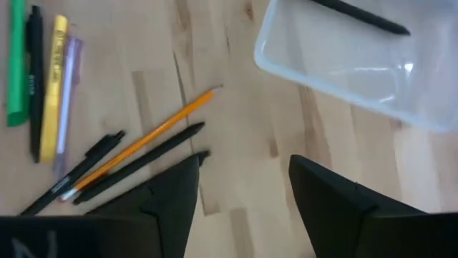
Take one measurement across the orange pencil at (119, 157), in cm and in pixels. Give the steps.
Actual span ≈ 19.3 cm
Opposite edges: (61, 199), (220, 87)
Span in the image = √((220 − 61)² + (199 − 87)²) = 194 px
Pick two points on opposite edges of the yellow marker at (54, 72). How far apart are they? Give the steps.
Actual span ≈ 14.1 cm
Opposite edges: (47, 161), (60, 15)
Span in the image = √((60 − 47)² + (161 − 15)²) = 147 px
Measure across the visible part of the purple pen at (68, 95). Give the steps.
Actual span ≈ 14.0 cm
Opposite edges: (60, 179), (75, 37)
Span in the image = √((75 − 60)² + (179 − 37)²) = 143 px
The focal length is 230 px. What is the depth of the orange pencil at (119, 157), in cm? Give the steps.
Distance = focal length × actual span ÷ span in the image = 230 × 19.3 ÷ 194 = 22.9 cm
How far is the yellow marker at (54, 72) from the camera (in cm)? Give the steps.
Distance = focal length × actual span ÷ span in the image = 230 × 14.1 ÷ 147 = 22.1 cm
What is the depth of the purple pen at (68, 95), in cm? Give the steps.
Distance = focal length × actual span ÷ span in the image = 230 × 14.0 ÷ 143 = 22.5 cm
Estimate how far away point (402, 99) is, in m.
0.26
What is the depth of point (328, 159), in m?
0.26
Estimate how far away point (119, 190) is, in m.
0.23
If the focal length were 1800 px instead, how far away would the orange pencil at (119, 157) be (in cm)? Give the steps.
Distance = focal length × actual span ÷ span in the image = 1800 × 19.3 ÷ 194 = 179.1 cm
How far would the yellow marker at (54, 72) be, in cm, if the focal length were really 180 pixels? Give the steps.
Distance = focal length × actual span ÷ span in the image = 180 × 14.1 ÷ 147 = 17.3 cm
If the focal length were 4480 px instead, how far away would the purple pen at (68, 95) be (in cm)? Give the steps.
Distance = focal length × actual span ÷ span in the image = 4480 × 14.0 ÷ 143 = 438.6 cm
